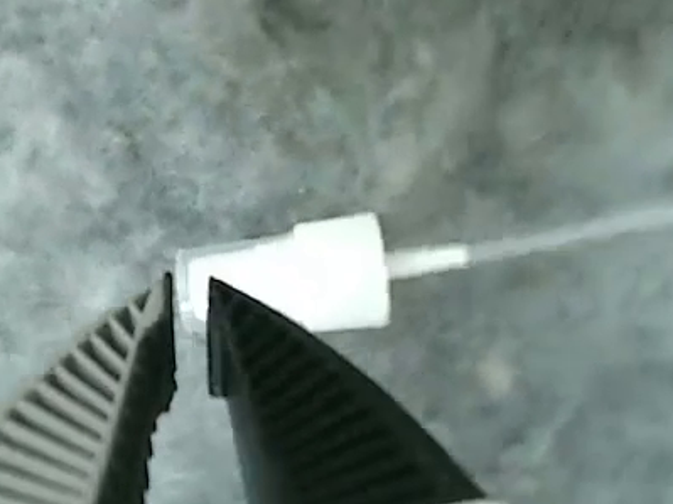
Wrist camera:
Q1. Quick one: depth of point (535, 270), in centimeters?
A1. About 16.5 cm from the camera.

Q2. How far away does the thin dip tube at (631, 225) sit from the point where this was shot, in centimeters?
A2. Somewhere near 16.3 cm.

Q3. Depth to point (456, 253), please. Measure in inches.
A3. I'd say 6.4 in.

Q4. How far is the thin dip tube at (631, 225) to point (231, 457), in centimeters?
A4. About 10.0 cm, straight-line.

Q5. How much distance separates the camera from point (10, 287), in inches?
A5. 6.2 in, roughly.

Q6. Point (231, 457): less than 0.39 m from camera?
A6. Yes

